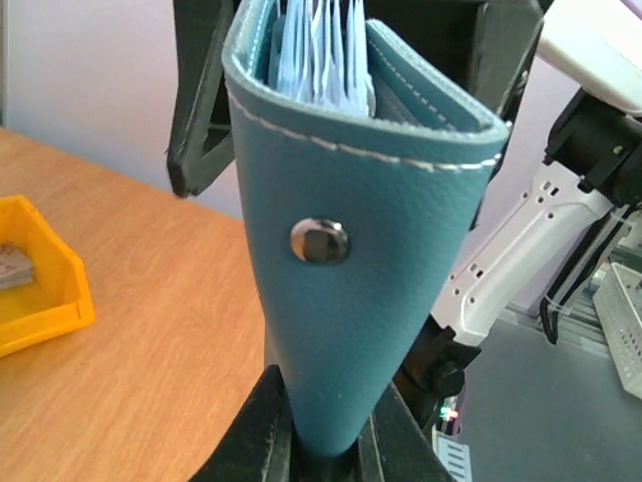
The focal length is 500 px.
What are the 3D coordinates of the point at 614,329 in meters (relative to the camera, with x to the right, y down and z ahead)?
(0.497, 0.149, 0.846)

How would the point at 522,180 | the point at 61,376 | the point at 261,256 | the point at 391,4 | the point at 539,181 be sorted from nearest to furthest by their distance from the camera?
the point at 261,256, the point at 391,4, the point at 539,181, the point at 61,376, the point at 522,180

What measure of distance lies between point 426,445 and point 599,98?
16.12 inches

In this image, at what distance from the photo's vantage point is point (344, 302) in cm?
5.9

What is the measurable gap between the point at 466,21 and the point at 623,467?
0.682 meters

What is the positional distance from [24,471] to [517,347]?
25.85 inches

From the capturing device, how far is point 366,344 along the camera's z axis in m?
0.063

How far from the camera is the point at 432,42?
177mm

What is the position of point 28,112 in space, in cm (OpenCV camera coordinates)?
(-50.1, -21.9, 83.8)

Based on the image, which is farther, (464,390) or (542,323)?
(542,323)

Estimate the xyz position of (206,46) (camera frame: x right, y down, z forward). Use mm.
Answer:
(-38, -65, 164)

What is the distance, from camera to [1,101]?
32.75 inches

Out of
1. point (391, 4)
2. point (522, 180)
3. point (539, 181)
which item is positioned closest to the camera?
point (391, 4)

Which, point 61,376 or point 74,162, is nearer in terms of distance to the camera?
point 61,376

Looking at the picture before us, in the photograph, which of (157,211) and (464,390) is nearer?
(464,390)

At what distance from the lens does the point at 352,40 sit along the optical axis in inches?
2.92

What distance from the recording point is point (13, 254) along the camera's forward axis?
581 millimetres

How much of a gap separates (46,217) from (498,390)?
663mm

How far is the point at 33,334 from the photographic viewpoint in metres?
0.491

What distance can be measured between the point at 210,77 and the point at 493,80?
0.295 ft

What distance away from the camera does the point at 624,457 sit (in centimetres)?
65.8

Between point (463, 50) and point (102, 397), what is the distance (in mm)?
475

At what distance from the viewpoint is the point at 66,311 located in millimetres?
517
